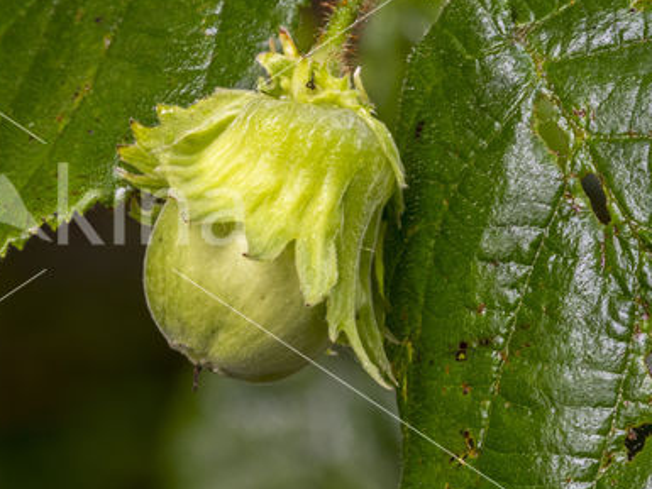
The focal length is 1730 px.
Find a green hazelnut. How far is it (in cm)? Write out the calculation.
Pixel: (275, 214)
Edges: (258, 376), (281, 34)
Size in pixels = √((281 - 258)² + (376 - 34)²) = 343 px
Actual size ≈ 2.5 cm
Depth = focal length × actual size / size in pixels = 1730 × 2.5 / 343 = 12.6 cm
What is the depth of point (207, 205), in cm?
12.6
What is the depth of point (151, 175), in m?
0.132
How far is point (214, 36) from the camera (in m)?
0.139
